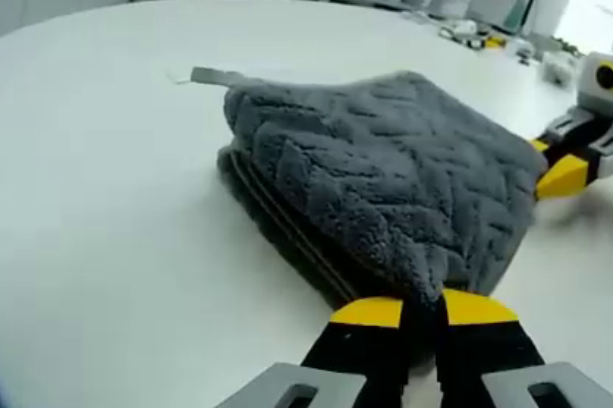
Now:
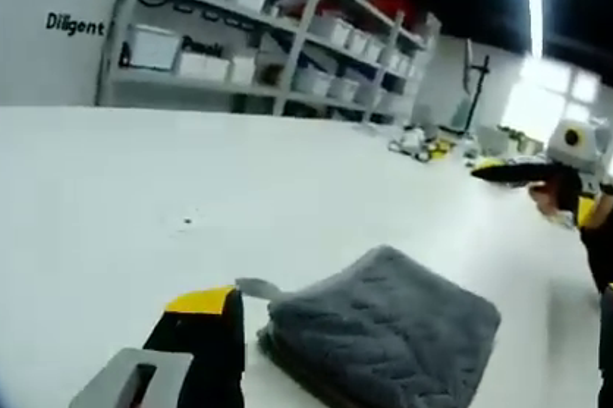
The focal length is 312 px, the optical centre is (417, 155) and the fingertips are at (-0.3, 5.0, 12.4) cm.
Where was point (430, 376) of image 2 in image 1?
[440, 214]
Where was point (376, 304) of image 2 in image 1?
[382, 115]
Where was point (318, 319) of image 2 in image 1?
[285, 110]
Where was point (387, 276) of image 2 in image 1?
[407, 97]
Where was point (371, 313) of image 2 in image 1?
[371, 122]
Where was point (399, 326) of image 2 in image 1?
[407, 142]
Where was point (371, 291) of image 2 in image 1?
[380, 104]
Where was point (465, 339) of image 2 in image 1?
[501, 181]
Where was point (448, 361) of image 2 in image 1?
[471, 203]
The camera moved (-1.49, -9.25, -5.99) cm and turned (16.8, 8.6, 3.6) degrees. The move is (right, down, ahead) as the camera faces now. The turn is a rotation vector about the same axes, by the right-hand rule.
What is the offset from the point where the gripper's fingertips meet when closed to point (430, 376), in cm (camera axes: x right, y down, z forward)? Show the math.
Match in image 1: (440, 214)
Lens distortion: too large to triangulate
Depth ≈ 17.7 cm
Right of the camera ≈ 0.9 cm
Down from the camera ≈ 15.4 cm
From the fingertips = (right, down, depth) − fingertips = (0.9, 15.4, 17.7) − (-0.3, 5.0, 12.4) = (1.2, 10.4, 5.3) cm
Would closing now pinch that exact spot? no
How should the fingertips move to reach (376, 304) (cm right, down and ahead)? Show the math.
Match in image 1: (382, 115)
Lens distortion: too large to triangulate
Depth ≈ 23.8 cm
Right of the camera ≈ -3.4 cm
Down from the camera ≈ 12.4 cm
From the fingertips = (right, down, depth) − fingertips = (-3.4, 12.4, 23.8) − (-0.3, 5.0, 12.4) = (-3.1, 7.4, 11.4) cm
Would closing now pinch that exact spot? no
